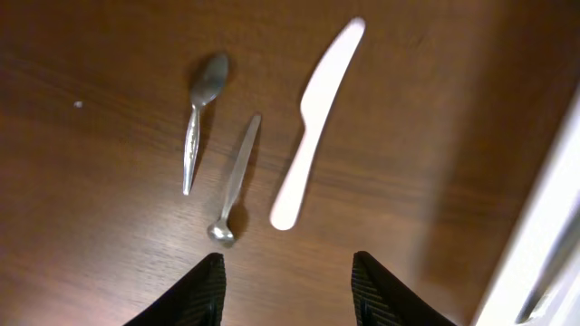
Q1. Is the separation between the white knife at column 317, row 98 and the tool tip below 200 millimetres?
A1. Yes.

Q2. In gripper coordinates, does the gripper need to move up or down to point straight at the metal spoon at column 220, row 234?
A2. Down.

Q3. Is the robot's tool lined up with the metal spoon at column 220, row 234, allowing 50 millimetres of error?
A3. No.

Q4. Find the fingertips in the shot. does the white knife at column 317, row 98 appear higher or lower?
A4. Higher.

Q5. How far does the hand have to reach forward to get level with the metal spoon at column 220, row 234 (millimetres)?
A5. 149 millimetres.

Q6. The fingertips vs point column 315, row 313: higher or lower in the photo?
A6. Higher.

